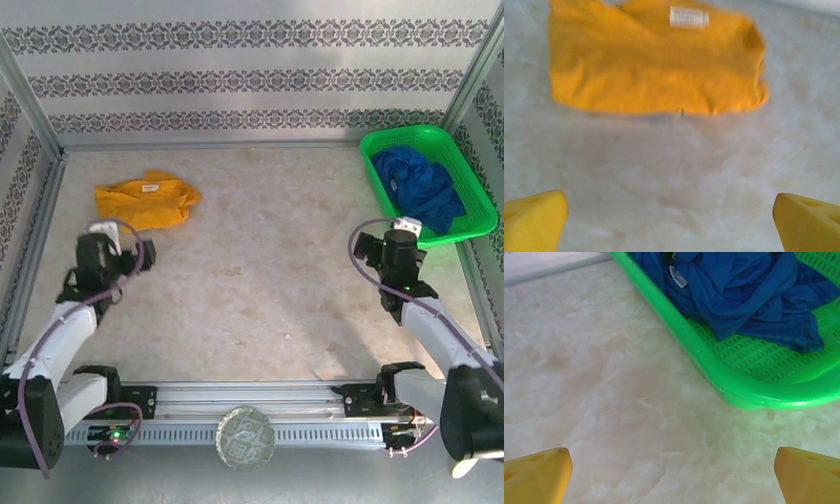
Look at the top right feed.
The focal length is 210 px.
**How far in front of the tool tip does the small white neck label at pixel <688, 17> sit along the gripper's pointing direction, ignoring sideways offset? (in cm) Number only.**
20.2

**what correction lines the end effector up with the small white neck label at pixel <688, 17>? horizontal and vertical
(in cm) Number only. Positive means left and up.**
(-2.2, 8.2)

